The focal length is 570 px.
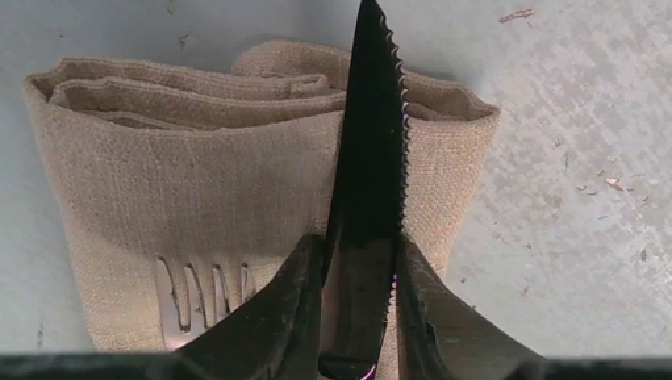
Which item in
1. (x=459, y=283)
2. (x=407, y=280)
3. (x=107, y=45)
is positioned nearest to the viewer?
(x=407, y=280)

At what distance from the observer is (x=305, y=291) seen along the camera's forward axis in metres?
0.106

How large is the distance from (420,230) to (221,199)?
0.049 meters

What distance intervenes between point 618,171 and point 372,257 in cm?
7.0

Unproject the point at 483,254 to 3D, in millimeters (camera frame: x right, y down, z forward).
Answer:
(43, 19, 162)

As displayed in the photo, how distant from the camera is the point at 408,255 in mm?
126

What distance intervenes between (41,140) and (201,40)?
0.040m

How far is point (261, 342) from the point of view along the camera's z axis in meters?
0.081

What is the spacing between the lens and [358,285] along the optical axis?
0.460 feet

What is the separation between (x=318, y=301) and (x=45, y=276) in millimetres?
112

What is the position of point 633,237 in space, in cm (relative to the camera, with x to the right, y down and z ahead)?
(8.5, 1.4, 15.6)

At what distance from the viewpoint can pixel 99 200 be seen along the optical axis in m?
0.123

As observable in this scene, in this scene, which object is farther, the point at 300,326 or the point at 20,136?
the point at 20,136

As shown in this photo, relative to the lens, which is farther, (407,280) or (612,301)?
(612,301)

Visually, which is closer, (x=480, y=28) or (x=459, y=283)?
(x=480, y=28)

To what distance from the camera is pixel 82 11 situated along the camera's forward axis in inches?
5.08

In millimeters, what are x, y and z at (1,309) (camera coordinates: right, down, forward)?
(-105, 38, 183)

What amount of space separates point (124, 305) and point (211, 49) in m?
0.070

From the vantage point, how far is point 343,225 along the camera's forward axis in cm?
13.2

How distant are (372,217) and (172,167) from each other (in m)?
0.045

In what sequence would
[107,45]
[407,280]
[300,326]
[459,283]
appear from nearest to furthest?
[300,326] → [407,280] → [107,45] → [459,283]

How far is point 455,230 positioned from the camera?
5.76 inches

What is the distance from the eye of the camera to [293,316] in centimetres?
9.2
